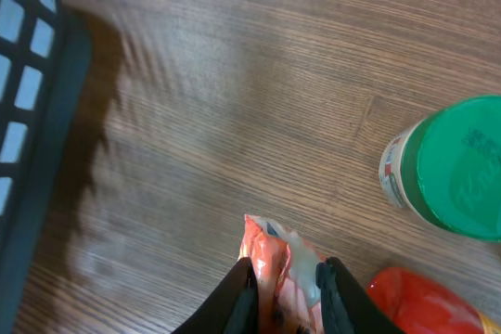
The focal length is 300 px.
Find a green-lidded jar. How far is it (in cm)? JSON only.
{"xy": [477, 166], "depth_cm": 13.5}
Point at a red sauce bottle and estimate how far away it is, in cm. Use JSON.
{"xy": [423, 307], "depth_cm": 16.4}
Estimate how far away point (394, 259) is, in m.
0.22
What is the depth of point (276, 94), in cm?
23.3
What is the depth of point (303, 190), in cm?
22.7
